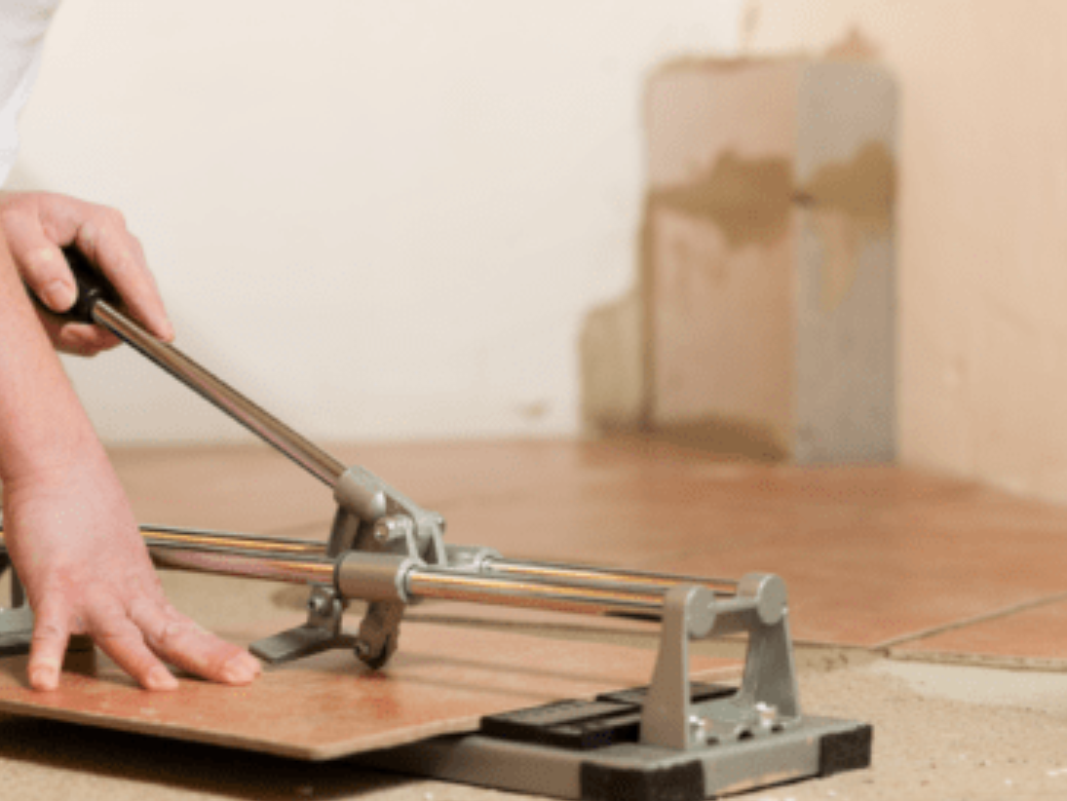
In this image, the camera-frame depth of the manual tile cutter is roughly 1.50 meters.
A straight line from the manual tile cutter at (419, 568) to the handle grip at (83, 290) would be 0.38 meters long.
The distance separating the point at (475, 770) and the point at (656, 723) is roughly 0.10 meters.
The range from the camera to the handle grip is 1.76 meters.
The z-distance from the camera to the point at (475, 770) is 1.45 meters.
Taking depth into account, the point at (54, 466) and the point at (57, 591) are 0.08 meters apart.
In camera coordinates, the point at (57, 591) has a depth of 1.54 meters.
